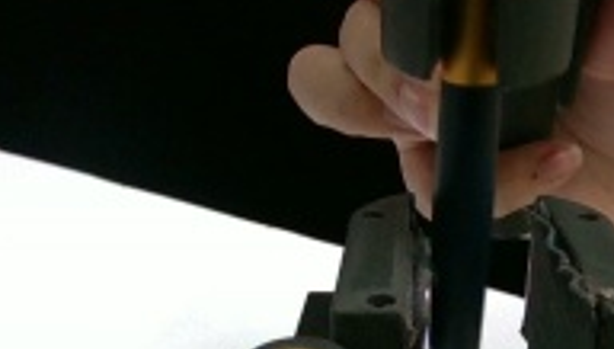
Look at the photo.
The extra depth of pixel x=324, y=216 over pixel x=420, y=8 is 121 centimeters.
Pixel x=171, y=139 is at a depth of 136 centimeters.
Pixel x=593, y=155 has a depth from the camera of 20 centimeters.
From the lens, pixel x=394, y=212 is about 11 centimeters away.
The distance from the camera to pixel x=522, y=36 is 7 centimeters.
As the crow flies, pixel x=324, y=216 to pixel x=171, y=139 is 33 centimeters.
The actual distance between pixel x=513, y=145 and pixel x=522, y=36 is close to 11 centimeters.
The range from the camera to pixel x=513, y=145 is 18 centimeters.
